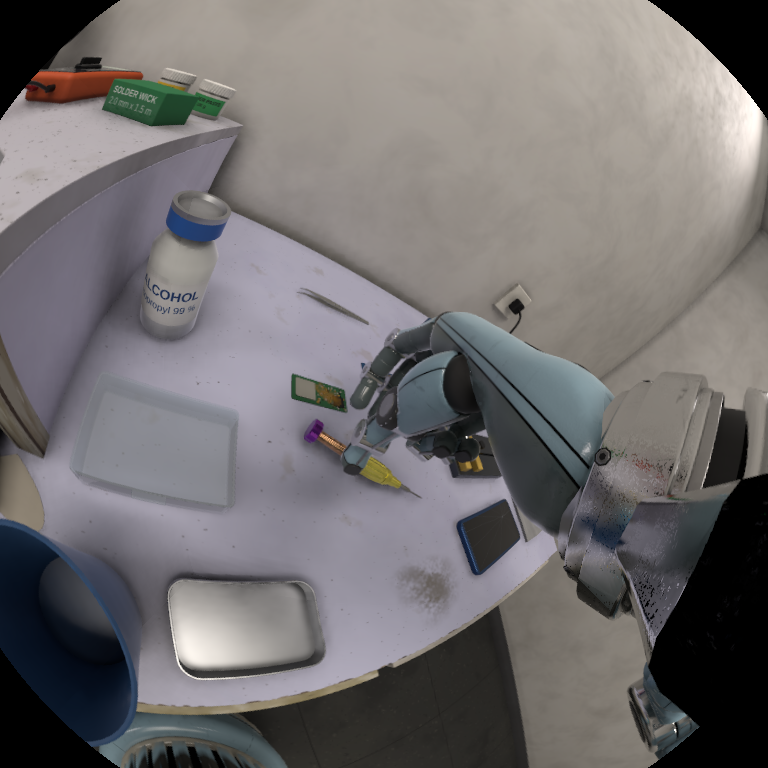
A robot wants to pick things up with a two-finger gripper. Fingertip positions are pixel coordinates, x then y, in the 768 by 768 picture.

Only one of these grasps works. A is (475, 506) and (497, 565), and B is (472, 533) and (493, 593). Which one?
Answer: A

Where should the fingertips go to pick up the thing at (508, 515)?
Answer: [[479, 502], [502, 562]]

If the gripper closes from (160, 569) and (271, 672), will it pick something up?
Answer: No

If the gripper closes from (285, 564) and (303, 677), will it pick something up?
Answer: Yes

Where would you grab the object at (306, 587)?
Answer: [[237, 563], [259, 687]]

